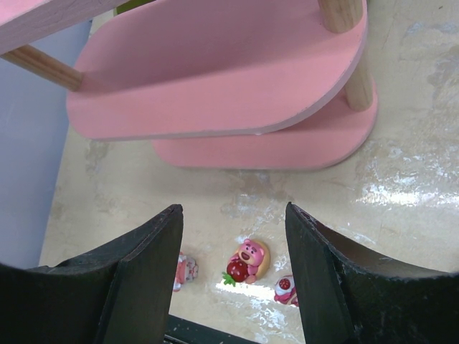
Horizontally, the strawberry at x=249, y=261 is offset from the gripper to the right.
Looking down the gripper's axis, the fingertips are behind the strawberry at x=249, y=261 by 7.7 cm.
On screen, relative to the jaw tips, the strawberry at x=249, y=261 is lower.
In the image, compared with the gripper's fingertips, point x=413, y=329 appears lower.
